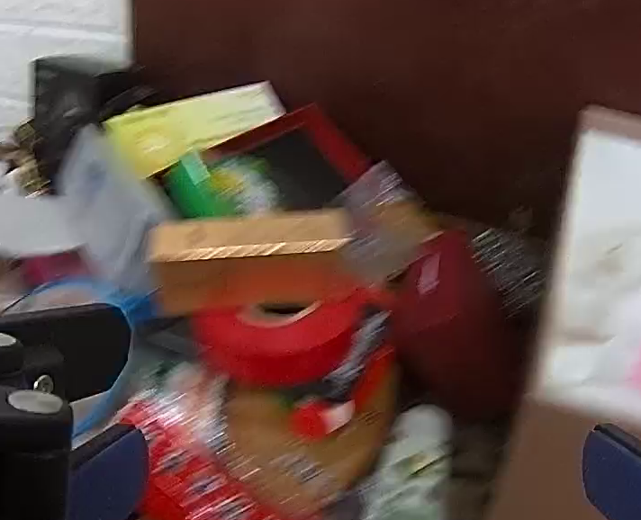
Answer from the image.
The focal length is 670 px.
(1) Tell me if the surface at (554, 130) is beyond 53 cm from the camera.
Solution: no
(2) The surface at (386, 403) is how far from the camera? Tell me briefly.
Solution: Looks like 32.3 cm.
(3) distance from camera to the surface at (442, 380)? Tell me briefly.
Solution: Close to 32.6 cm.
(4) Could you work out the distance between the surface at (632, 354) and the surface at (339, 208)? Tell me briefly.
Solution: 19.3 cm or so.
(5) Estimate the camera's range to the surface at (257, 314). Tell me briefly.
Solution: It's roughly 28.6 cm from the lens.
(6) Can you tell how far the surface at (126, 58) is from the camera? Tell me briefly.
Solution: Looks like 53.3 cm.
(7) Distance of the surface at (339, 208) from the lens? Tell me briefly.
Solution: The depth is 40.3 cm.
